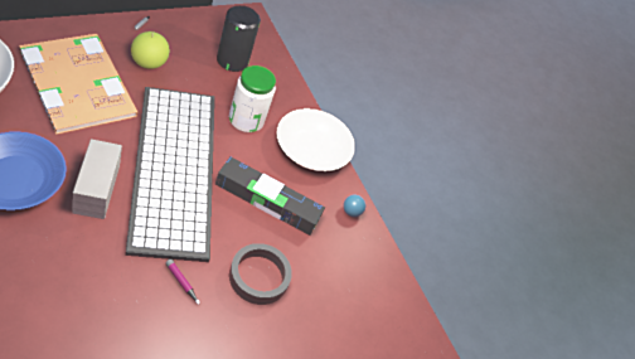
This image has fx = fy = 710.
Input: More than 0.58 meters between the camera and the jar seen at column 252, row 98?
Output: Yes.
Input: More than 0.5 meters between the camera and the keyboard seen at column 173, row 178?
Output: Yes.
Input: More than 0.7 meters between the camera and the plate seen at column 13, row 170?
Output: Yes.
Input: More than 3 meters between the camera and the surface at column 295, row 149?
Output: No.
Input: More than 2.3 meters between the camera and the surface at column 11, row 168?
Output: No.
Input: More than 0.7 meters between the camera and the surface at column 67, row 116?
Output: Yes.
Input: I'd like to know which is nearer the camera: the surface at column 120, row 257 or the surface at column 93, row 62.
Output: The surface at column 120, row 257.
